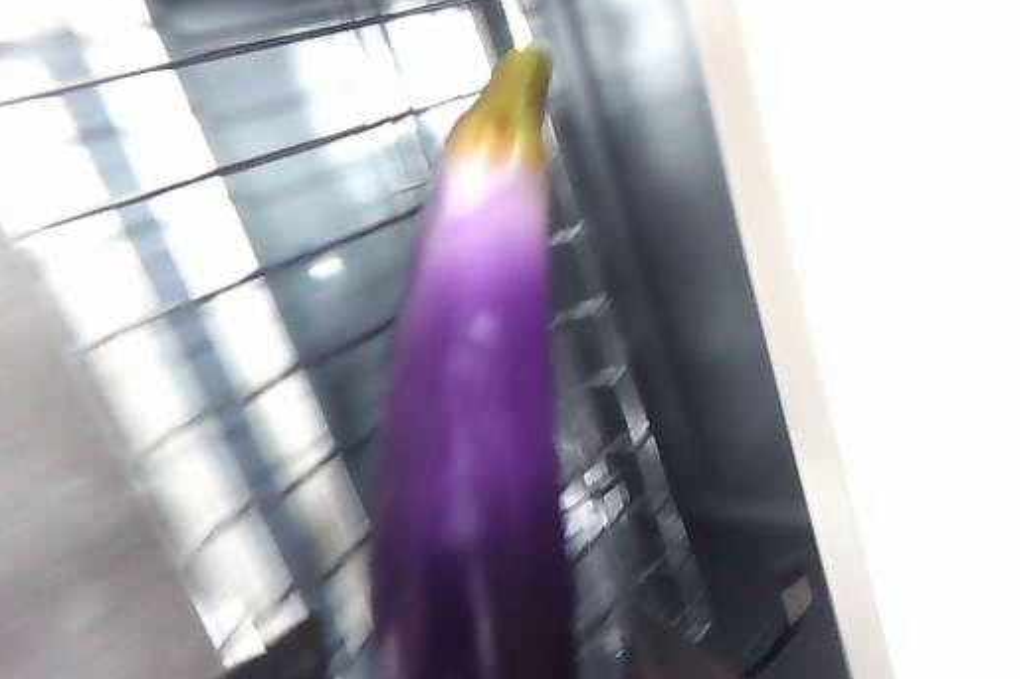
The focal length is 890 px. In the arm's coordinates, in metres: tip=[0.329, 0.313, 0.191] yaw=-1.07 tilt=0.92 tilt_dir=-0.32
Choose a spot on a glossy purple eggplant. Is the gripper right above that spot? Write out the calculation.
Glossy purple eggplant: at (472, 577)
Spot straight below the gripper: (43, 619)
Offset right in the image: about 0.040 m
Offset up in the image: about 0.011 m
Image right, in the arm's axes = (cos(yaw), sin(yaw)) = (cos(-1.07), sin(-1.07)) = (0.480, -0.877)
Image up, in the arm's axes = (-sin(yaw), cos(yaw)) = (0.877, 0.480)
Move = offset right * image right + offset up * image up = 0.040 * (0.480, -0.877) + 0.011 * (0.877, 0.480) = (0.029, -0.030) m
Target = tip + move = (0.329, 0.313) + (0.029, -0.030) = (0.358, 0.283) m
Length of the move = sqrt(0.029^2 + (-0.030)^2) = 0.042 m
Lined up (within 0.02 m)? 0.042 >= 0.02, so no
